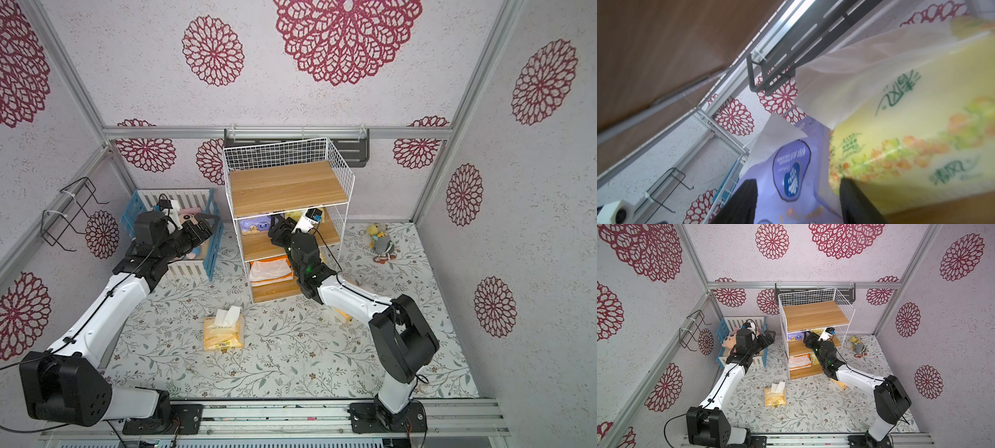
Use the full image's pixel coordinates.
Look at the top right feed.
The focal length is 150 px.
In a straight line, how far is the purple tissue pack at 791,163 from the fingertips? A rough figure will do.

It measures 0.05 m.

